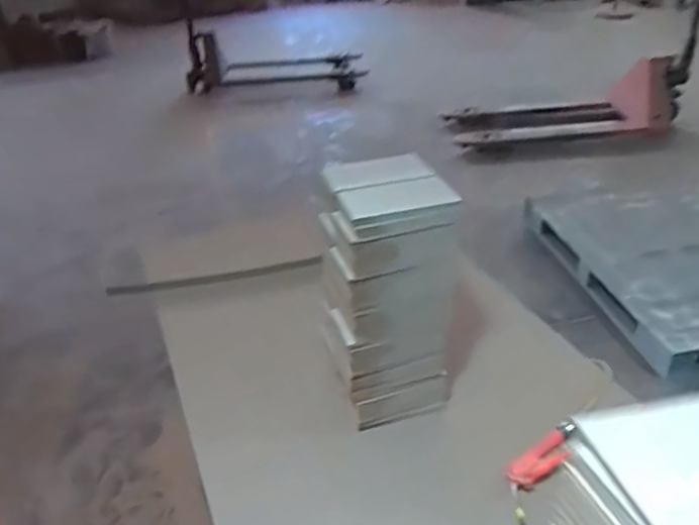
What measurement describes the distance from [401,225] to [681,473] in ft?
1.842

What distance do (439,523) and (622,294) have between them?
68.10 inches

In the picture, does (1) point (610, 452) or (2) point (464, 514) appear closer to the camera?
(1) point (610, 452)

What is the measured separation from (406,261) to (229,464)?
17.88 inches

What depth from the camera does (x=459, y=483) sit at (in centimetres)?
100.8

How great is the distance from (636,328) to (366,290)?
1.715 m

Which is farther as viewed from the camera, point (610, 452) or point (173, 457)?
point (173, 457)

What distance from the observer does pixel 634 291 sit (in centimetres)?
240.4

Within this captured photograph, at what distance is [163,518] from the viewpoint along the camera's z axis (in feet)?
5.872

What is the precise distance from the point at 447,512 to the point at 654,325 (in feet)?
5.153

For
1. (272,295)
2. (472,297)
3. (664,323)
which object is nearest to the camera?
(472,297)

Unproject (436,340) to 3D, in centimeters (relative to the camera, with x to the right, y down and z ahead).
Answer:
(13.7, 12.3, 94.2)

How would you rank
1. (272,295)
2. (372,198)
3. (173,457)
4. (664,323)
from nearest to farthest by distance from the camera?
(372,198), (272,295), (173,457), (664,323)

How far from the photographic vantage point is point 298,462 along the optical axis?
101.3 cm

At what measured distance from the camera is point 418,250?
33.98 inches

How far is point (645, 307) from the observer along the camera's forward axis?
2311mm

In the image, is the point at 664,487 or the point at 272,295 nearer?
the point at 664,487

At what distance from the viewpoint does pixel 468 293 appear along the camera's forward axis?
3.707 feet

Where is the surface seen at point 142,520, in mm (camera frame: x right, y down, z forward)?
(-617, 771, 1793)

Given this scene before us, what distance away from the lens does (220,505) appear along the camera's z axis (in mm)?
1003

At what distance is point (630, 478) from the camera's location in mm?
303

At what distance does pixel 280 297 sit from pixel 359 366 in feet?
1.456

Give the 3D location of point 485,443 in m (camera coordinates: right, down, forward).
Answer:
(0.227, 0.303, 1.004)
